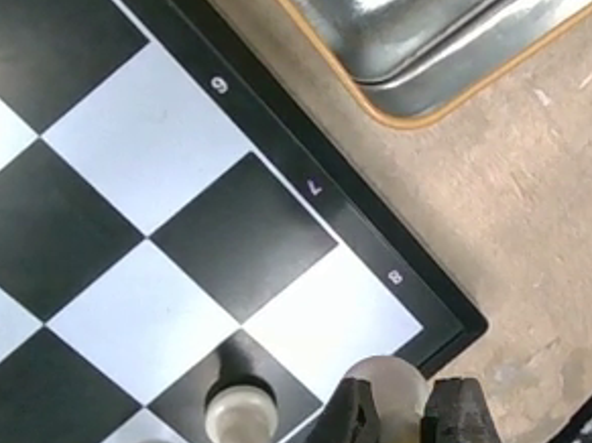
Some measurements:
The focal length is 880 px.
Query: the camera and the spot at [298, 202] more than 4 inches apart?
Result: Yes
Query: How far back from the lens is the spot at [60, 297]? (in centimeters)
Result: Approximately 21.3 centimeters.
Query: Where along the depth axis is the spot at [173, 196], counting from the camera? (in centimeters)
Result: Approximately 20.8 centimeters.
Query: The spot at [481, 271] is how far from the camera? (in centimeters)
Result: 23.9 centimeters or so.
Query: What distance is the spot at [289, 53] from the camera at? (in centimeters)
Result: Estimated at 21.3 centimeters.
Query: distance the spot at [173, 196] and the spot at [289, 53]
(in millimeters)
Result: Around 43 millimeters, point to point.
